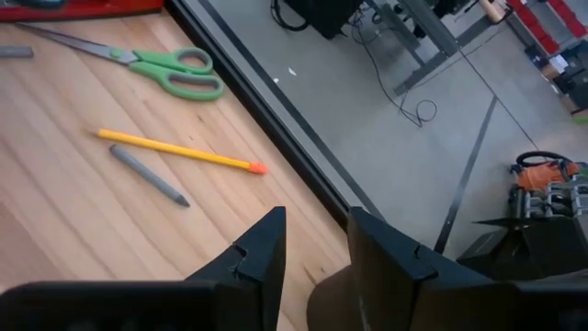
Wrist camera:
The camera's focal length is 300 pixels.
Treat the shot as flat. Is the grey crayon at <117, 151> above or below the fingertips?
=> Above.
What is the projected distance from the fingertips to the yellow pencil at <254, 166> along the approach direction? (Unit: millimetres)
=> 227 mm.
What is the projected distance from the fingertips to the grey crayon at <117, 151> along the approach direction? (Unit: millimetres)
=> 164 mm.
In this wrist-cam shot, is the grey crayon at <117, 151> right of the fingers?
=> No.
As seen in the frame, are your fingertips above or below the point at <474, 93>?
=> Below.
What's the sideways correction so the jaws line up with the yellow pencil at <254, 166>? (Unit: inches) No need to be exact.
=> Left: 2 in.
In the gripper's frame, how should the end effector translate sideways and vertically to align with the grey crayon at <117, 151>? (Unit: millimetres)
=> Left: 171 mm, down: 26 mm.
